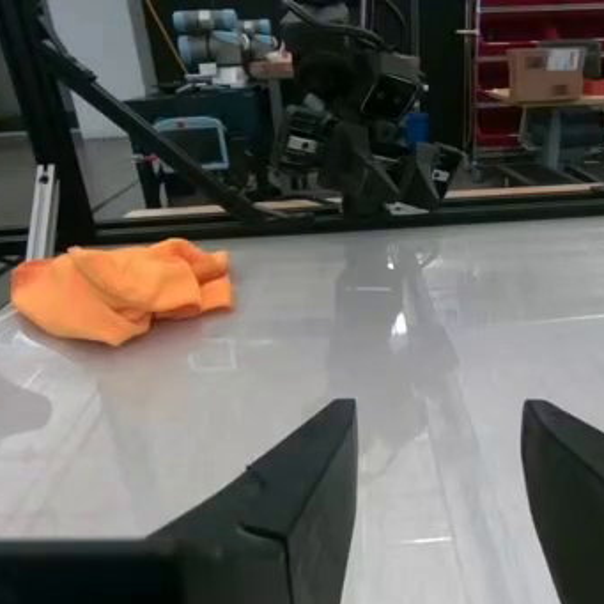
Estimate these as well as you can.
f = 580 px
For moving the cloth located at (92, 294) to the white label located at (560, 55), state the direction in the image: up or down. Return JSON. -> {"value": "up"}
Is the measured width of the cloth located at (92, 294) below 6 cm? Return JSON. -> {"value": false}
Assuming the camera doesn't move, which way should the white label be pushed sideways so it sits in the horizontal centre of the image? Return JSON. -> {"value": "left"}
